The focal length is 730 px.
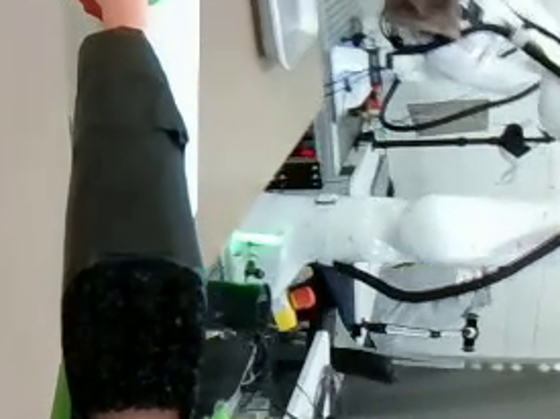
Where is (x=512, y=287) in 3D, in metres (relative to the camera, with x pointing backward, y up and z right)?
(-4.382, -0.475, 1.442)

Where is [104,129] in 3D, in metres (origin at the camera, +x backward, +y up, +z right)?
(-0.121, 0.014, -0.029)

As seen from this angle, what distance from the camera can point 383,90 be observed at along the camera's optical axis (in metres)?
2.36

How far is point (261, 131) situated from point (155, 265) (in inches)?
32.54

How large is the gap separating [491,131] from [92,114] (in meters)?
3.00

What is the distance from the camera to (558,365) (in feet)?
14.57

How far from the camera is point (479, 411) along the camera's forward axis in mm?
4144

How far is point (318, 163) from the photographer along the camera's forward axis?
7.896 ft

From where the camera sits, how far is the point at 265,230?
1211 mm

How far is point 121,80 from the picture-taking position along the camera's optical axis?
0.13 meters

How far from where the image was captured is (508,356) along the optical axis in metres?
4.53

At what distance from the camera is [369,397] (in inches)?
171.34

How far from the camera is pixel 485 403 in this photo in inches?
166.10

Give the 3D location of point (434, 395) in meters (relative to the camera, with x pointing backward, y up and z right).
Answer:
(-4.324, -1.119, 0.963)

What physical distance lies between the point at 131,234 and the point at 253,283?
3.402ft

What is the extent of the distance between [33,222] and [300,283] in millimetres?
969

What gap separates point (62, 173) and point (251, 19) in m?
0.49

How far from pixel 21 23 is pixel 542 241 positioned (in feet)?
3.00
